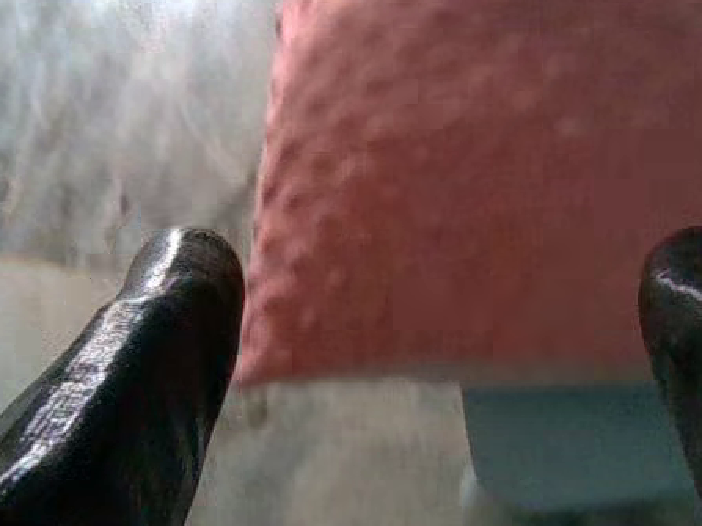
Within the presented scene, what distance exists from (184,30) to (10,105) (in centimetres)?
24.6

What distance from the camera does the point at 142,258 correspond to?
9.6 cm

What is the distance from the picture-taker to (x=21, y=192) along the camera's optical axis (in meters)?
0.798

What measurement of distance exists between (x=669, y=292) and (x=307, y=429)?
536mm

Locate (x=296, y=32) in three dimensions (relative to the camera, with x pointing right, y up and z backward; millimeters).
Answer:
(-25, 106, -297)

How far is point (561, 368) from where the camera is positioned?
22.5cm

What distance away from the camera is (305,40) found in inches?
11.22

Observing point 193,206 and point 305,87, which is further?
point 193,206

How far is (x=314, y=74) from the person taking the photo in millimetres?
271

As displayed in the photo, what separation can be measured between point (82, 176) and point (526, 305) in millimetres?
686

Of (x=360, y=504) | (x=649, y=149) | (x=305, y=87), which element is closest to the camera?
(x=649, y=149)

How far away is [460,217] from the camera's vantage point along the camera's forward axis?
23.1 cm

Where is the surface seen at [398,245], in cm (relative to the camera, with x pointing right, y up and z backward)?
(1.8, 0.6, -23.6)

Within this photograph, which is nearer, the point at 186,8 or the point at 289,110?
the point at 289,110

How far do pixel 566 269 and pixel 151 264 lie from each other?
0.166 metres

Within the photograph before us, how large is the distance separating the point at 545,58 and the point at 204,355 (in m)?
0.197

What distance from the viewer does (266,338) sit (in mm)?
248

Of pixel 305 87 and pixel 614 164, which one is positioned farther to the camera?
pixel 305 87

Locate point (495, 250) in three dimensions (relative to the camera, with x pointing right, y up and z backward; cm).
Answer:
(5.2, 0.4, -22.7)

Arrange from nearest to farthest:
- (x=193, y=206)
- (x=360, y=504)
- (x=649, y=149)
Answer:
(x=649, y=149)
(x=360, y=504)
(x=193, y=206)

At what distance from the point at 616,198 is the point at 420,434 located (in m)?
0.391

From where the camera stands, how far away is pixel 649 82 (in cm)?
22.4

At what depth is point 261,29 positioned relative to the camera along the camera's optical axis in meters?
0.804
